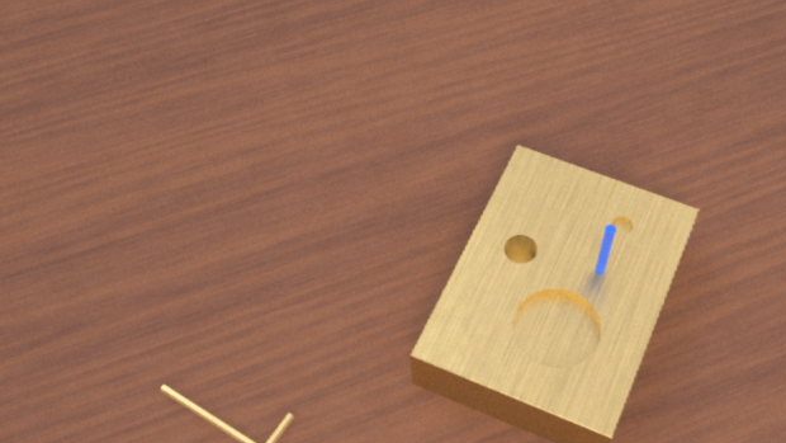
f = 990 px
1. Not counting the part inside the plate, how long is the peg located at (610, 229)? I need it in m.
0.034
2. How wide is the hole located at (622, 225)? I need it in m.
0.009
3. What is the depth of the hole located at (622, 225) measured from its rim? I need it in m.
0.004
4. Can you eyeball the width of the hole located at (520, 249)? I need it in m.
0.015
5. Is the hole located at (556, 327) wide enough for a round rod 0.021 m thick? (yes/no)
yes
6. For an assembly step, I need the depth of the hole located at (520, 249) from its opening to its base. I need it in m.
0.013
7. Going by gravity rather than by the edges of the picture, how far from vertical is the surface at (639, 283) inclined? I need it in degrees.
90
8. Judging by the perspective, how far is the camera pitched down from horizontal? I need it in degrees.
58
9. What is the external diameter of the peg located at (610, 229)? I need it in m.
0.005
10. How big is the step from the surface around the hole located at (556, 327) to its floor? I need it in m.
0.005
